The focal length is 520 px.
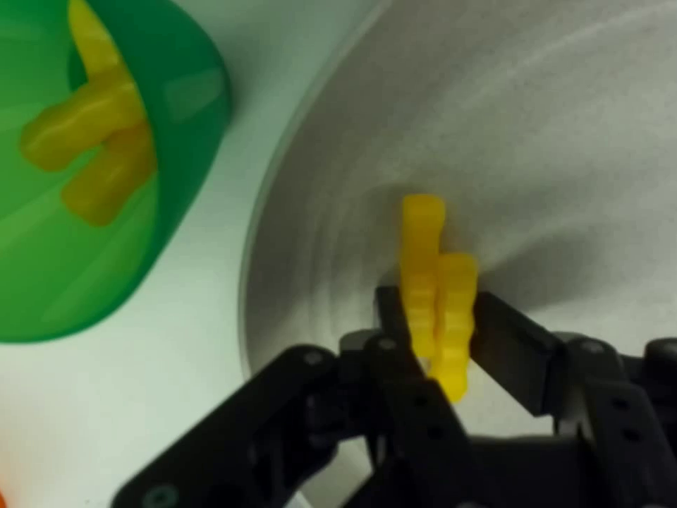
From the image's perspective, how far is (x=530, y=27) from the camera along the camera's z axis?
0.131m

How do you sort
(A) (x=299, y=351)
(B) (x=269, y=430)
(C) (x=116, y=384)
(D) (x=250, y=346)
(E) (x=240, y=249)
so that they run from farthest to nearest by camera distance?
(C) (x=116, y=384) > (E) (x=240, y=249) > (D) (x=250, y=346) > (A) (x=299, y=351) > (B) (x=269, y=430)

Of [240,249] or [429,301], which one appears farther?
[240,249]

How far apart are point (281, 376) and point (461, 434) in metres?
0.042

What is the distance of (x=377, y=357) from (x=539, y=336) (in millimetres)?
43

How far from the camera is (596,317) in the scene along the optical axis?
16.5 cm

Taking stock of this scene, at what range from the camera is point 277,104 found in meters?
0.154

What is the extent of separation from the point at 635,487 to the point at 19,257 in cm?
12.8

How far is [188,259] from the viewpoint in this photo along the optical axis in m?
0.179

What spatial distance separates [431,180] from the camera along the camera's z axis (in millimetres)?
152

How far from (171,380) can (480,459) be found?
0.151m

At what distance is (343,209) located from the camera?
156mm

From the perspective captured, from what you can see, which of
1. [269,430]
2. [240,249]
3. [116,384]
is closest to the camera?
[269,430]

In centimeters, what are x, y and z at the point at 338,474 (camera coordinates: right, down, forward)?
(0.0, 7.8, 18.3)

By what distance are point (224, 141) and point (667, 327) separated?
15.0 cm

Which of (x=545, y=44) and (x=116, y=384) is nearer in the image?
(x=545, y=44)

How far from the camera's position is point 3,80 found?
0.126m

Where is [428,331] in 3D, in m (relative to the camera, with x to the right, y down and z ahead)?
(0.027, 0.023, 0.155)

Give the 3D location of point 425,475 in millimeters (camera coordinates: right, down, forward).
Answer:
(13, 33, 77)

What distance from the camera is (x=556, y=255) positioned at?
0.158m

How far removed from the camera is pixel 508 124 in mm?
143
